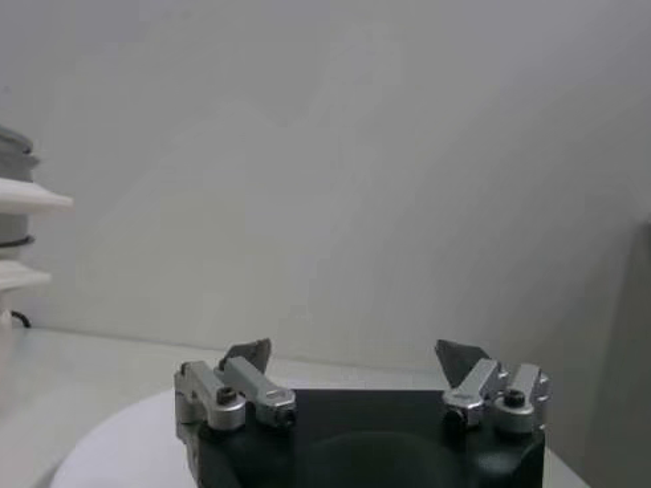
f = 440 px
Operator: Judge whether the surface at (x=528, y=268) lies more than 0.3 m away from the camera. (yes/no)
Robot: Yes
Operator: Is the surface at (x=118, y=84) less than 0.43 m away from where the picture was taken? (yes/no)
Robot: No
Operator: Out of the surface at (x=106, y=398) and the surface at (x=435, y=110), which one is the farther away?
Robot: The surface at (x=435, y=110).
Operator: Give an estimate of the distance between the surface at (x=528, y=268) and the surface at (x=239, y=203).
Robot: ~0.439 m
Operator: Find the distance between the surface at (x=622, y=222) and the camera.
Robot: Roughly 0.649 m.
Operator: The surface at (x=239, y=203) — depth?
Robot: 0.616 m.
